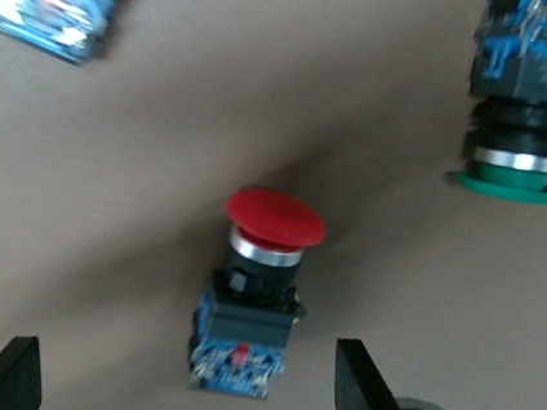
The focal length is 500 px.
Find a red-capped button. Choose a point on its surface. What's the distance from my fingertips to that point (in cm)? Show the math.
Where the fingertips would meet: at (189, 349), depth ≈ 16.4 cm
Red-capped button: at (281, 224), depth ≈ 18.1 cm
Forward = object depth - fingertip depth = 18.1 - 16.4 = 1.7 cm
Right of the fingertips ≈ 3.2 cm
Down from the fingertips ≈ -3.9 cm
Distance = sqrt(forward^2 + right^2 + down^2) = sqrt(1.7^2 + 3.2^2 + (-3.9)^2) = 5.3 cm
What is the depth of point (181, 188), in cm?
20.1
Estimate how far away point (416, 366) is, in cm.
23.2
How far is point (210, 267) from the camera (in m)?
0.211
